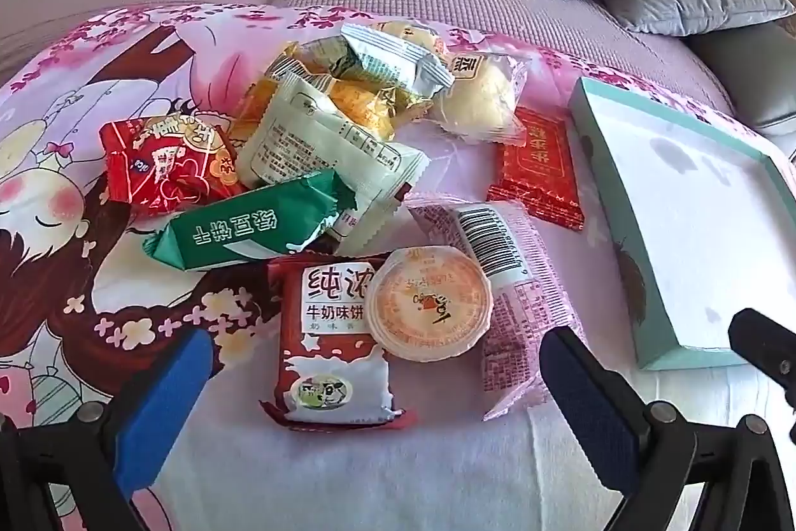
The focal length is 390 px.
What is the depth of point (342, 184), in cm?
17.8
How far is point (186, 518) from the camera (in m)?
0.10
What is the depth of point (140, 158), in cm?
16.2
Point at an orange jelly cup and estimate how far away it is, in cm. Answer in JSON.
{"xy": [429, 301], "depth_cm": 13.9}
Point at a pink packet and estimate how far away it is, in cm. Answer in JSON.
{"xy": [509, 289], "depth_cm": 14.0}
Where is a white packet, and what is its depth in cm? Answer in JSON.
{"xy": [324, 148], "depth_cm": 17.9}
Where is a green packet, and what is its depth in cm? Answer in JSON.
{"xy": [246, 231], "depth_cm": 14.4}
